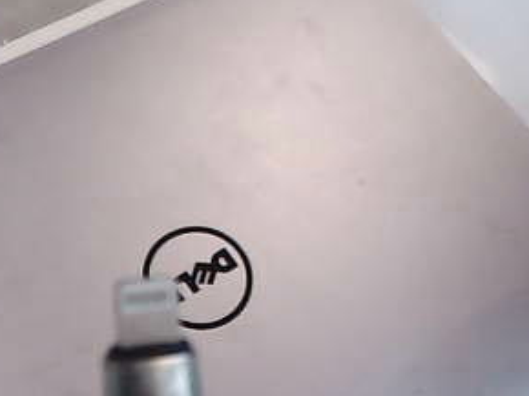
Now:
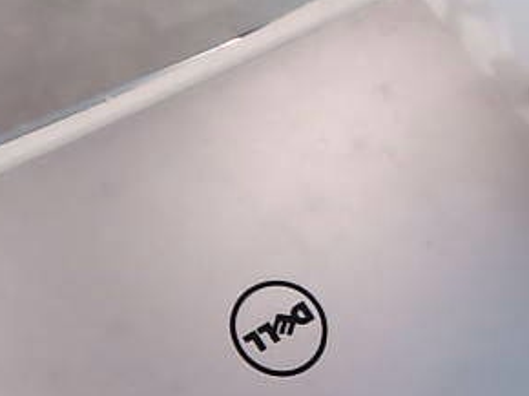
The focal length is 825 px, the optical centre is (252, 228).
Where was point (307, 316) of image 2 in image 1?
[229, 264]
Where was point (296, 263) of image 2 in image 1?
[216, 207]
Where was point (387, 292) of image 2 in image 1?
[318, 235]
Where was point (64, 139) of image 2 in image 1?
out of view
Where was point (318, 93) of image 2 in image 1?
[237, 28]
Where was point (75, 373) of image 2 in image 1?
out of view
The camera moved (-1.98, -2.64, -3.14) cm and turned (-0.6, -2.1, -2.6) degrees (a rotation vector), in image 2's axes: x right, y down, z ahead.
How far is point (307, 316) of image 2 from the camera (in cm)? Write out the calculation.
In image 1: (229, 264)
Lens distortion: small
Corrected for the turn = (229, 264) rotated by (0.6, 2.1, 2.6) degrees = (258, 255)
Parallax in y = 255 - 316 = -61 px
Pixels from centre = 255 - 228 = 27 px
Depth = (focal length * move down - pixels from centre * move ahead) / parallax = (825 * (-2.64) - 27 * (-3.14)) / (-61) = (-2178 - (-84.78)) / (-61) = -2093.22 / (-61) = 34.3 cm
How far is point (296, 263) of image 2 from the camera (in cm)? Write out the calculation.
In image 1: (216, 207)
Lens distortion: small
Corrected for the turn = (216, 207) rotated by (0.6, 2.1, 2.6) degrees = (247, 197)
Parallax in y = 197 - 263 = -66 px
Pixels from centre = 197 - 228 = -31 px
Depth = (focal length * move down - pixels from centre * move ahead) / parallax = (825 * (-2.64) - (-31) * (-3.14)) / (-66) = (-2178 - 97.34) / (-66) = -2275.34 / (-66) = 34.5 cm
